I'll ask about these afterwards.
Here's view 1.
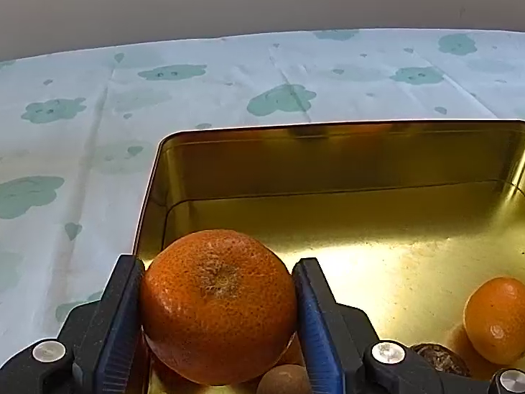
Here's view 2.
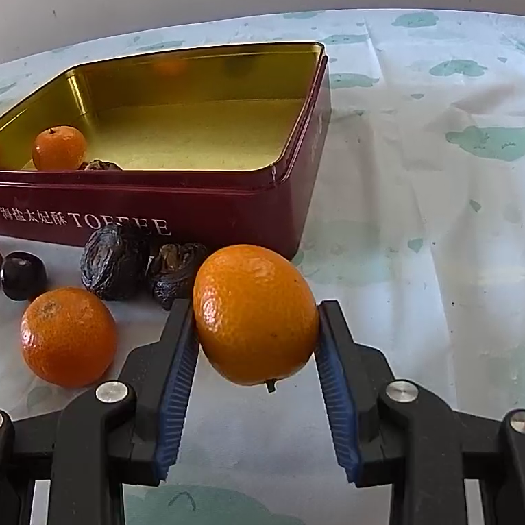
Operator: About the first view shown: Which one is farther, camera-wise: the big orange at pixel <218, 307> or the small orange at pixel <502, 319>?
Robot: the small orange
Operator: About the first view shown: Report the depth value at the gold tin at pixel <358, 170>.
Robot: 10.1 inches
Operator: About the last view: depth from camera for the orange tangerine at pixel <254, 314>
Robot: 4.1 inches
